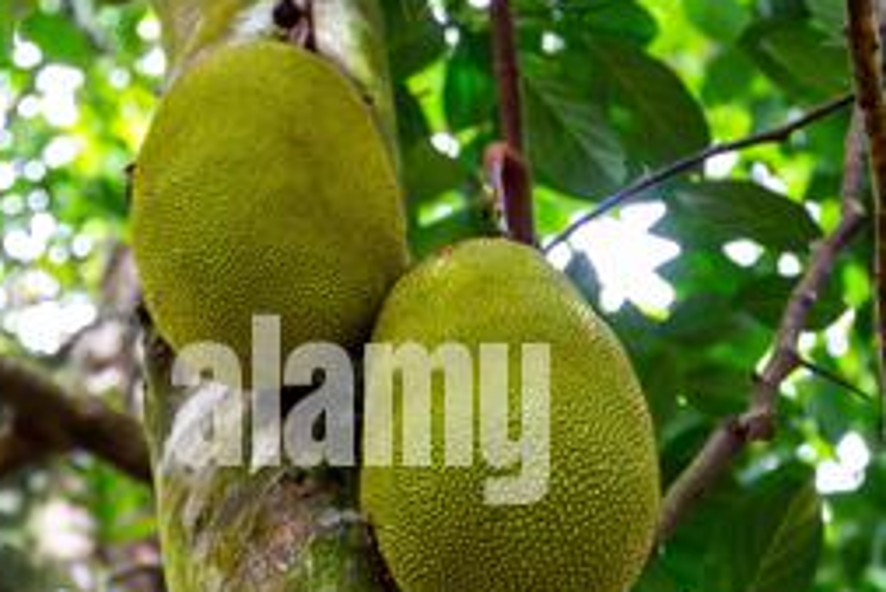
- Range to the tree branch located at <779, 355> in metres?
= 3.10
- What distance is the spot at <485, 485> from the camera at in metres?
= 2.44
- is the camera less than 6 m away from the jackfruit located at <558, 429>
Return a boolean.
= true
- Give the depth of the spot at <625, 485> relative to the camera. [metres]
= 2.48
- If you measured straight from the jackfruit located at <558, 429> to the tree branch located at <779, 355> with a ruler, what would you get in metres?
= 0.70
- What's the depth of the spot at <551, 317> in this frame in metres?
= 2.56
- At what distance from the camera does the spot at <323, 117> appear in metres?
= 2.73
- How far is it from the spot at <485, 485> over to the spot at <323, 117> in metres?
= 0.46
